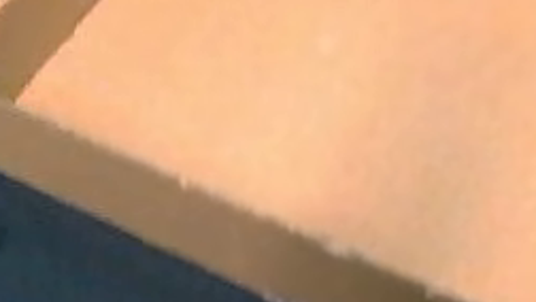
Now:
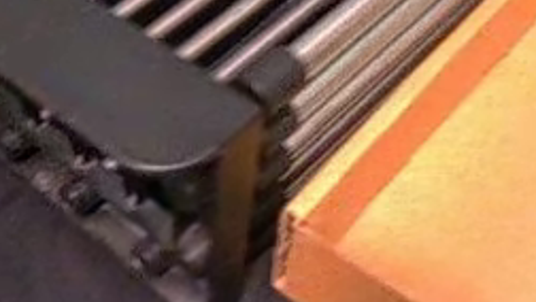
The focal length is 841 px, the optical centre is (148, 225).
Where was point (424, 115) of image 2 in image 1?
out of view
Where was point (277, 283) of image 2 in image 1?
out of view
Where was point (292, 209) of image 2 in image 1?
out of view
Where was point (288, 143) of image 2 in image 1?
out of view
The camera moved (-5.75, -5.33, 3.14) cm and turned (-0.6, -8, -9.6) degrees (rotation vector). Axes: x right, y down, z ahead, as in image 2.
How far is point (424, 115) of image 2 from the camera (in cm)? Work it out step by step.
Same point in image 1: out of view, so can't triangulate
Depth: about 25.9 cm
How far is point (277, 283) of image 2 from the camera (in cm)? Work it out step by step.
Same point in image 1: out of view, so can't triangulate
Depth: about 24.8 cm
